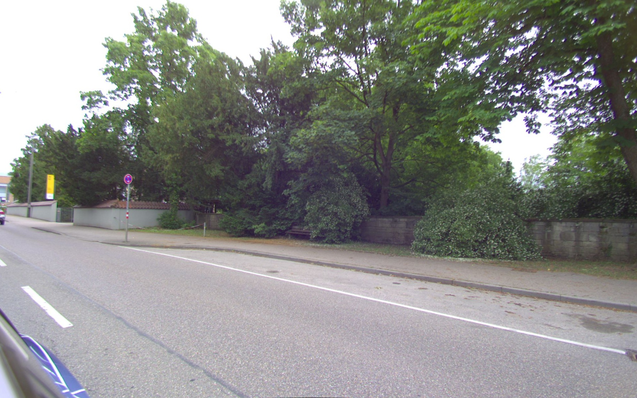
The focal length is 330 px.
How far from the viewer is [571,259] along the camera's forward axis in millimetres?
10853

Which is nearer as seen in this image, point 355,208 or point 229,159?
point 355,208

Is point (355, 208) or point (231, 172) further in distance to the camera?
point (231, 172)

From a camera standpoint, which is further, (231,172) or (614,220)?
(231,172)

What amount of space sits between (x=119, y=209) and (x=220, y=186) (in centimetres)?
889

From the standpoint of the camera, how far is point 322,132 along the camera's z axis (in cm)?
1077

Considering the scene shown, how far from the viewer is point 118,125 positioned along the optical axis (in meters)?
20.9

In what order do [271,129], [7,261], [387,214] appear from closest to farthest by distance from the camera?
[7,261] → [387,214] → [271,129]

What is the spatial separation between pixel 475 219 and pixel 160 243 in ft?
42.2

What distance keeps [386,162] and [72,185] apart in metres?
24.0

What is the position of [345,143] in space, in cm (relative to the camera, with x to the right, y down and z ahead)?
(111, -182, 1132)

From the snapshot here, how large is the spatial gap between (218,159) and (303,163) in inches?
260

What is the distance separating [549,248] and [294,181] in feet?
35.7

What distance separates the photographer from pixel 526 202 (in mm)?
10855

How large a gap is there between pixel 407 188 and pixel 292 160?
8.30 m

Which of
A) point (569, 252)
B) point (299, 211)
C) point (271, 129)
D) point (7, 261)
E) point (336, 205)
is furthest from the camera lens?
point (271, 129)

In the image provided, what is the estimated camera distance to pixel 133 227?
77.2 feet

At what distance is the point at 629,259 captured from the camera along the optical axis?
33.5 feet

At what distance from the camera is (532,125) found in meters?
11.4

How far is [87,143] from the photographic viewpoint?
23.1 meters

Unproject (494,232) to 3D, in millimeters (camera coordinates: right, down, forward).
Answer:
(5912, 1116, 10820)

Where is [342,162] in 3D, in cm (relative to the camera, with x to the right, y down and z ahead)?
(110, -132, 1261)

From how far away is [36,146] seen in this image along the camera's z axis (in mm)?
50636
